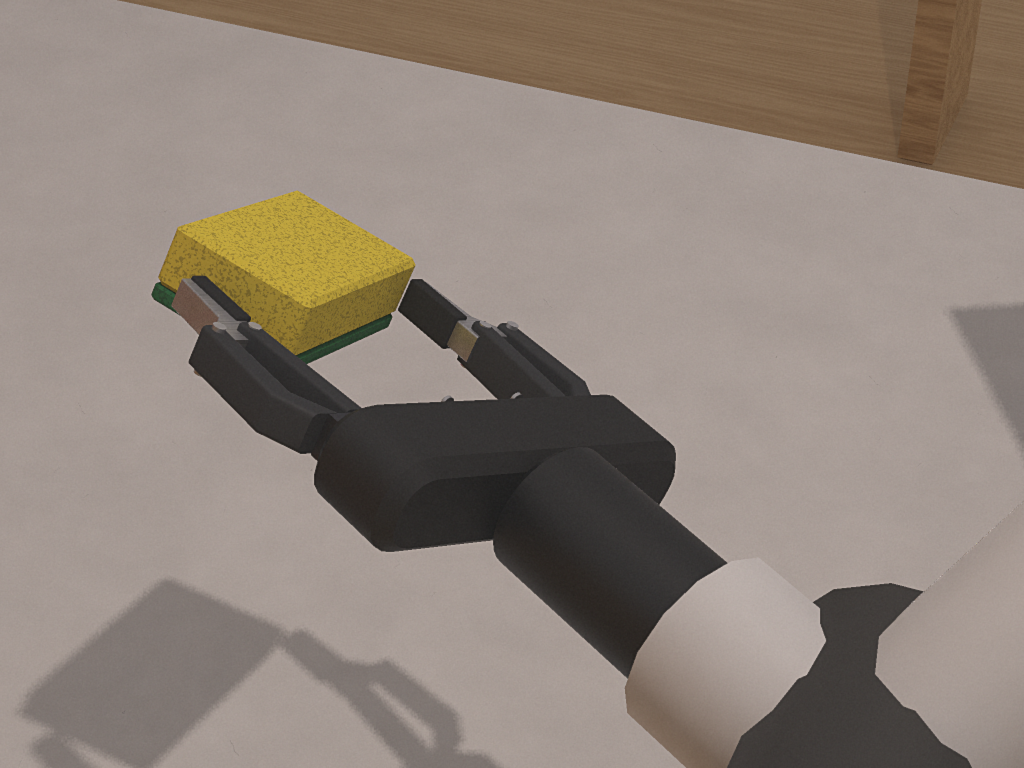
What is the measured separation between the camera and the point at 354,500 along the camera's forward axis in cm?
67.6

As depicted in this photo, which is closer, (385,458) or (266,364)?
(385,458)

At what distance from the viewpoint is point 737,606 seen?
0.650 m

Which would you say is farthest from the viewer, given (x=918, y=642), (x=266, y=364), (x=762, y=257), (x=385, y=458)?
(x=762, y=257)

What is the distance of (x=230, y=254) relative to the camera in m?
0.754

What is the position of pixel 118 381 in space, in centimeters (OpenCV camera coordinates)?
(-20.2, -0.1, 115.9)

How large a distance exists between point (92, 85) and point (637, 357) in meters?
0.435

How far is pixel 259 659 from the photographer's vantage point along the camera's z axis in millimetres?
994

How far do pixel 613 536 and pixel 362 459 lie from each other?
7.9 centimetres

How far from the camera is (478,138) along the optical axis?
1366 millimetres

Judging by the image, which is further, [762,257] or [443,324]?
[762,257]

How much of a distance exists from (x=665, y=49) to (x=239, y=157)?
193.0 cm

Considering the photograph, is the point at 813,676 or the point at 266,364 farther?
the point at 266,364

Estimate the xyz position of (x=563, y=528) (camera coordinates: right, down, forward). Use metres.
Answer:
(0.016, 0.044, 0.687)

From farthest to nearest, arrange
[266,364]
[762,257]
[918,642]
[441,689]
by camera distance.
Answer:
[762,257] > [441,689] > [266,364] > [918,642]

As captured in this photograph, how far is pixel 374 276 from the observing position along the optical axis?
79.0 cm

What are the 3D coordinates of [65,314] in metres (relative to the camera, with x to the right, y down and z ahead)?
(-0.239, -0.037, 1.208)

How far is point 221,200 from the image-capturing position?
4.278ft

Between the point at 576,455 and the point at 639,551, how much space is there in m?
0.044

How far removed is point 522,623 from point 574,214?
0.350 metres

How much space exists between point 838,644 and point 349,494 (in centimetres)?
15.2

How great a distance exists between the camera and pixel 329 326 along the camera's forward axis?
0.771m

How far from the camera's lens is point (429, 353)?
46.61 inches
